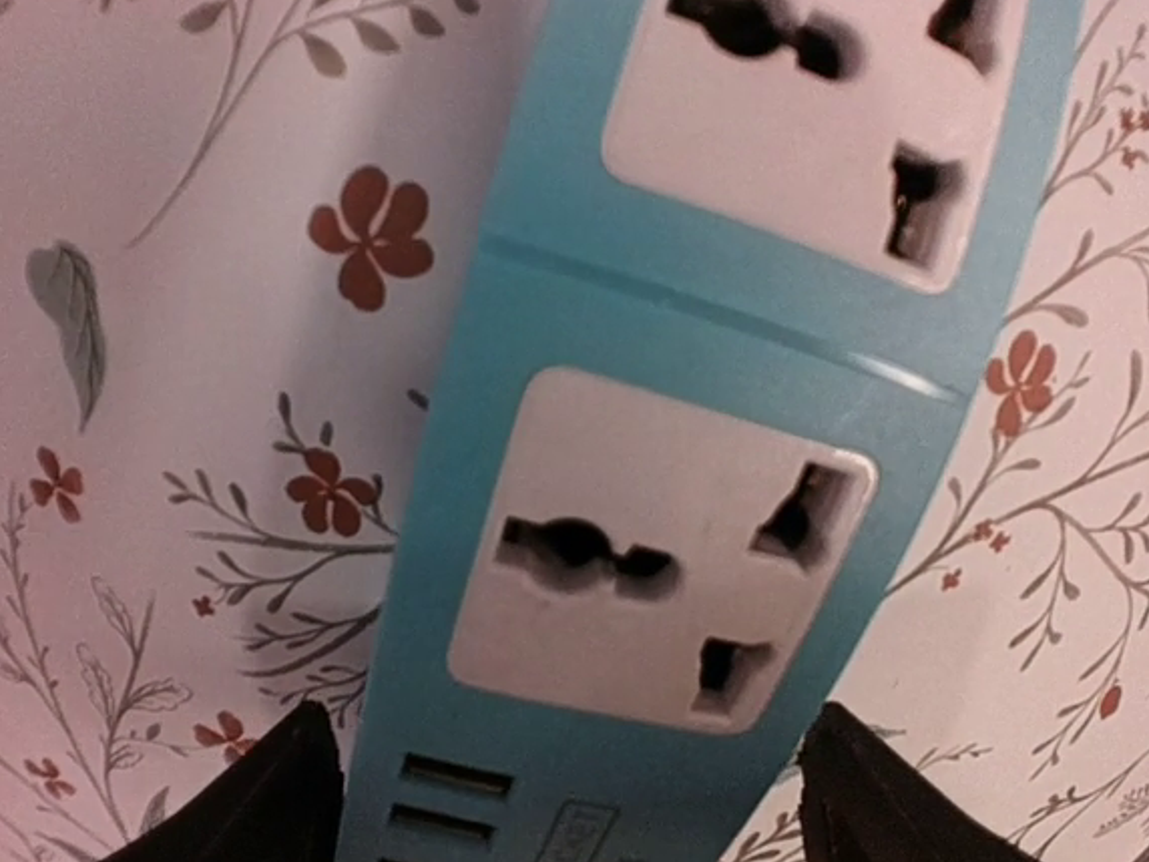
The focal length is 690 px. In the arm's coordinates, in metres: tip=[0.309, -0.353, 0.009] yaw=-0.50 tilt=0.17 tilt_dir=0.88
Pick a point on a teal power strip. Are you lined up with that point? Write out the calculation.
Teal power strip: at (617, 639)
Going straight down, the gripper lands at: (570, 747)
Error right in the image ≈ 0.004 m
Error up in the image ≈ 0.036 m
Image right, in the arm's axes = (cos(yaw), sin(yaw)) = (cos(-0.50), sin(-0.50)) = (0.878, -0.479)
Image up, in the arm's axes = (-sin(yaw), cos(yaw)) = (0.479, 0.878)
Move = error right × image right + error up × image up = 0.004 × (0.878, -0.479) + 0.036 × (0.479, 0.878) = (0.021, 0.030) m
Goal = tip + move = (0.309, -0.353) + (0.021, 0.030) = (0.330, -0.323) m
Length of the move = √(0.021² + 0.030²) = 0.037 m
Lined up (within 0.02 m)? 0.037 ≥ 0.02, so no
